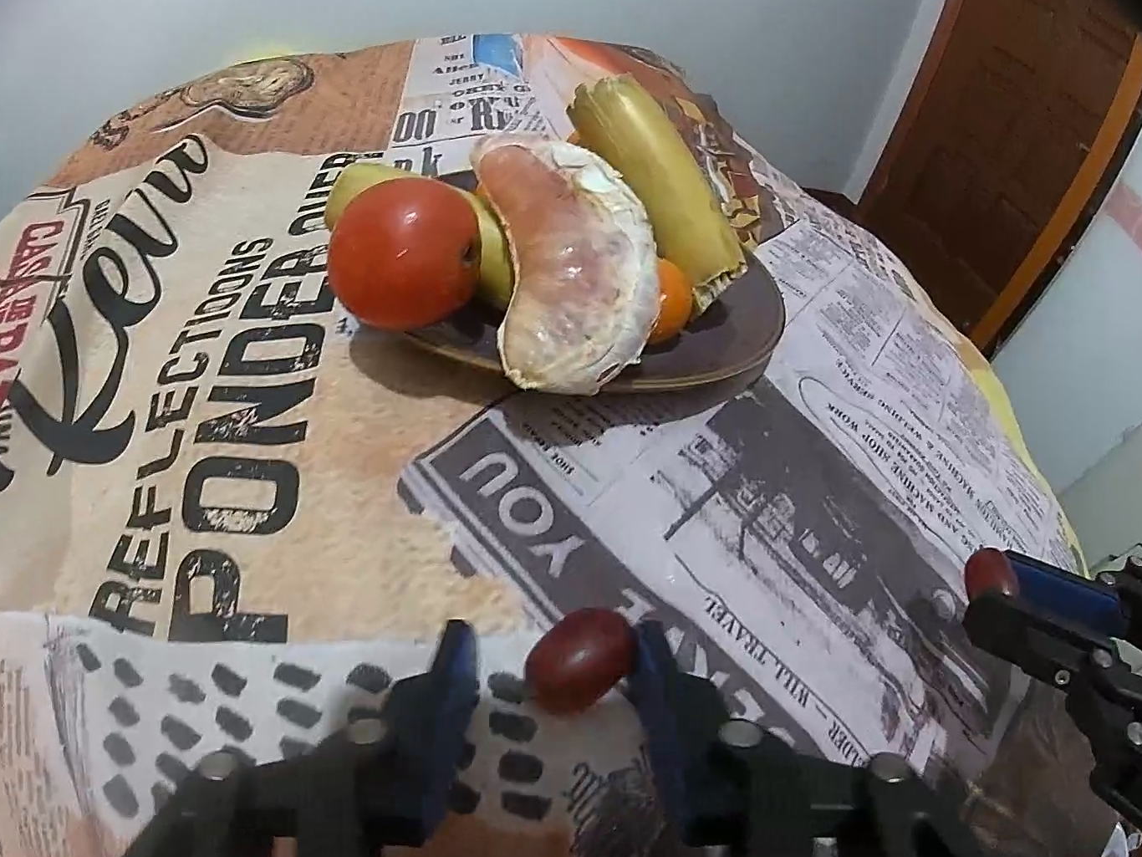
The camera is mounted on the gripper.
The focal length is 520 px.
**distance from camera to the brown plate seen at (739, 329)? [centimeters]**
19.8 centimeters

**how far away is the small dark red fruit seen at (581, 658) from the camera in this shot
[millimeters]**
111 millimeters

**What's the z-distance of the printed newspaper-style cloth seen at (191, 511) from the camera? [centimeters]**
12.9 centimeters

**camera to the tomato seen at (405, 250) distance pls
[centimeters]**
12.5 centimeters

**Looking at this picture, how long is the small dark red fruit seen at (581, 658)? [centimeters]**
2.8 centimeters

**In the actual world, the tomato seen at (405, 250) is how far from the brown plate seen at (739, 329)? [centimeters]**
13.9 centimeters

